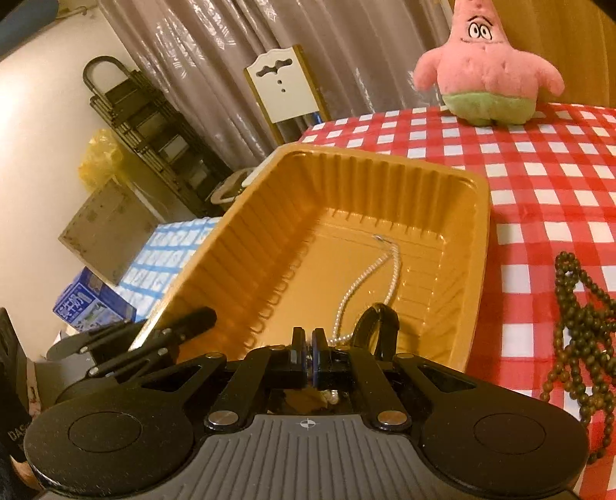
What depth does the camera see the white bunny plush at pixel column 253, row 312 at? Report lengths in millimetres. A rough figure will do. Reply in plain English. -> I don't see the white bunny plush anywhere in the frame.
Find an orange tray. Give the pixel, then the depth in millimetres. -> column 246, row 215, 255 mm
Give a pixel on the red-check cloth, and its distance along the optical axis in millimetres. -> column 539, row 185, 235 mm
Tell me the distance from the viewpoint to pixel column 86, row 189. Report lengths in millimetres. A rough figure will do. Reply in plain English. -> Pixel column 86, row 189 sits 1363 mm from the camera.
